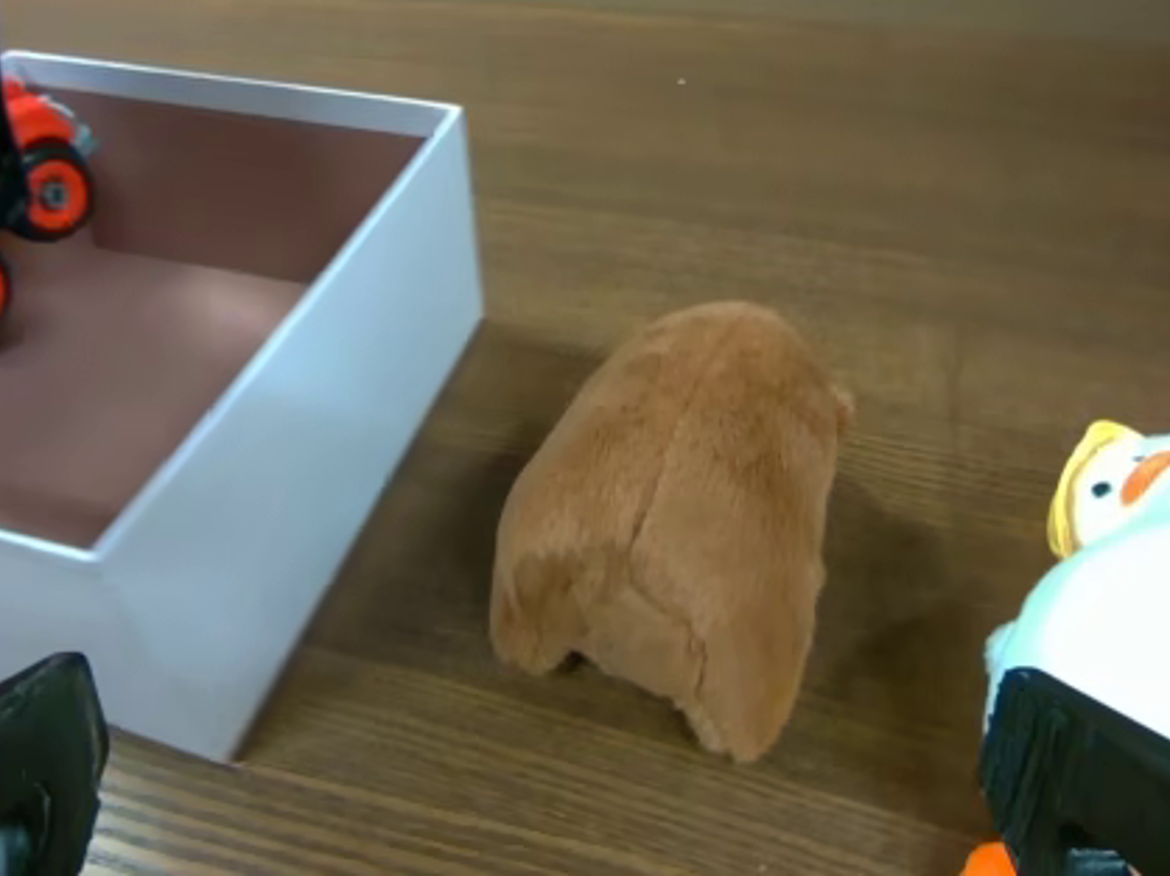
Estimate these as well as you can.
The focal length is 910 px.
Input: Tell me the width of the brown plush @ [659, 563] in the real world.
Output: 2.8 inches
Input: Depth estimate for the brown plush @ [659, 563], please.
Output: 7.7 inches
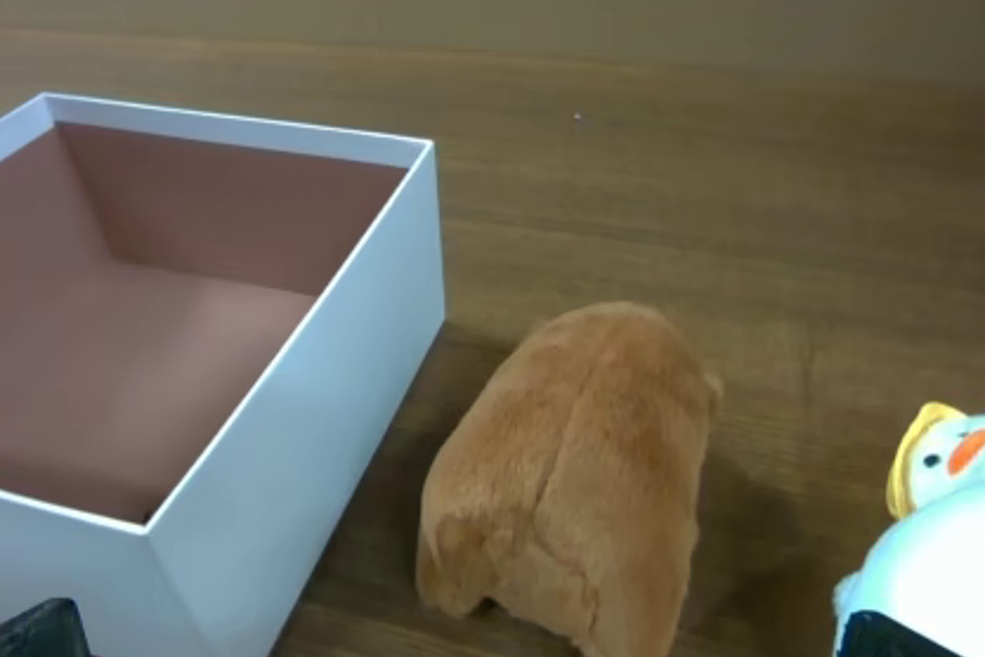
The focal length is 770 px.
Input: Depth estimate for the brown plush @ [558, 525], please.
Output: 7.7 inches
